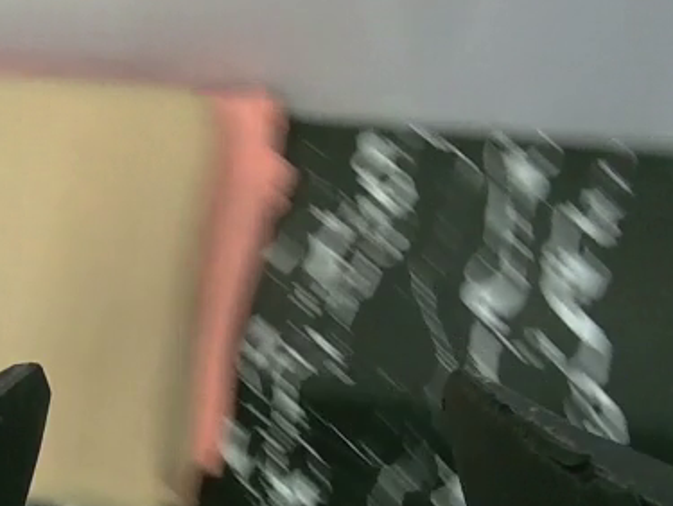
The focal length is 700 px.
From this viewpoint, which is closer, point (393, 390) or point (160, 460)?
point (160, 460)

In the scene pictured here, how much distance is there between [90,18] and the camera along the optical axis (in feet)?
1.154

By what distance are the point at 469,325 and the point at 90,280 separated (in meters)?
0.196

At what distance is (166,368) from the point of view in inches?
13.12

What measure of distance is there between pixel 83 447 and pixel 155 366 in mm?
51

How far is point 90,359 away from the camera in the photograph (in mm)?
336

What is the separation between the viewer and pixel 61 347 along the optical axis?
340 millimetres

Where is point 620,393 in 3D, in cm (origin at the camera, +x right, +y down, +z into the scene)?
(13.5, 6.8, 34.9)

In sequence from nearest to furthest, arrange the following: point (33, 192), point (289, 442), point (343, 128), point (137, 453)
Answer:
point (137, 453) < point (289, 442) < point (33, 192) < point (343, 128)

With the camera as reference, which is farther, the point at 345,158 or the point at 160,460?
the point at 345,158

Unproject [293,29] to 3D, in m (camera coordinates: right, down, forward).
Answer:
(-0.022, -0.108, 0.348)

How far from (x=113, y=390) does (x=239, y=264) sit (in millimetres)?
92

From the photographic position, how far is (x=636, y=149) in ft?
1.304

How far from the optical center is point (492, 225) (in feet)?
1.260

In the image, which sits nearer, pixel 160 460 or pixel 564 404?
pixel 160 460

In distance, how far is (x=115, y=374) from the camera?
332mm

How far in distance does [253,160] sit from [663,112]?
21.0 cm

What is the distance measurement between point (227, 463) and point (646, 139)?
0.924 feet

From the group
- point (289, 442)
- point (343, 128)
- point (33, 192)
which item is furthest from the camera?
point (343, 128)

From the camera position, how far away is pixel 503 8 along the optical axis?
0.323 meters

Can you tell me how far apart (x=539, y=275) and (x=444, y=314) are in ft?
0.174

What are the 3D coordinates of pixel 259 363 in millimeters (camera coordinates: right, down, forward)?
(-40, 58, 360)

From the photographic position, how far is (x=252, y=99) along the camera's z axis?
1.272 feet
